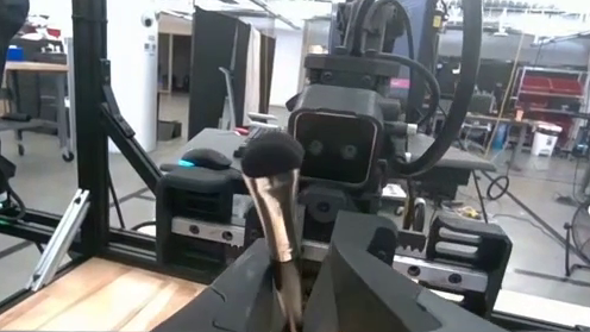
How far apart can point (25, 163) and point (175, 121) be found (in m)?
1.766

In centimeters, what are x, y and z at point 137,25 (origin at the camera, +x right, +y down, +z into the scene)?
(-162.1, -144.2, 389.7)

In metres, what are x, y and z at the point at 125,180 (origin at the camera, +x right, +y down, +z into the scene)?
(-1.528, 0.127, 3.358)

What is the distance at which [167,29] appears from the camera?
472.6 centimetres

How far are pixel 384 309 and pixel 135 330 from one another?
43.3 centimetres

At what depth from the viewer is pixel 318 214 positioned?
179mm

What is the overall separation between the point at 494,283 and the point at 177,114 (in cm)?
496.7

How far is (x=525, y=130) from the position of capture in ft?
15.038

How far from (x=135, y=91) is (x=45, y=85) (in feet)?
2.990

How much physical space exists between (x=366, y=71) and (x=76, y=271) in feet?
1.638

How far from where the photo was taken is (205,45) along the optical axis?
3326 millimetres

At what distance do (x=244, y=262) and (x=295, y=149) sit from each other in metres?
0.028

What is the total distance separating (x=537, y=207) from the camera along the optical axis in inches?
150.83

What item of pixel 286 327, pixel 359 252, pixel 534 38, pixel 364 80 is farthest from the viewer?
pixel 534 38

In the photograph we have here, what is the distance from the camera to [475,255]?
19.4 cm

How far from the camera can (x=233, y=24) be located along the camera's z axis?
3452 mm

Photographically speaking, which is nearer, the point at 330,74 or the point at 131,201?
the point at 330,74

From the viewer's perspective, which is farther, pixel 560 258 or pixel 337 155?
pixel 560 258

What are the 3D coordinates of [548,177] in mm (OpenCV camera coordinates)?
(2835, 138, 4514)

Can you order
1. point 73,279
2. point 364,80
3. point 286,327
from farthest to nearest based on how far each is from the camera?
point 73,279 → point 364,80 → point 286,327

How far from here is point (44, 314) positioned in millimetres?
420

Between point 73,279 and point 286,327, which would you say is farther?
point 73,279

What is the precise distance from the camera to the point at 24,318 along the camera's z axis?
408mm
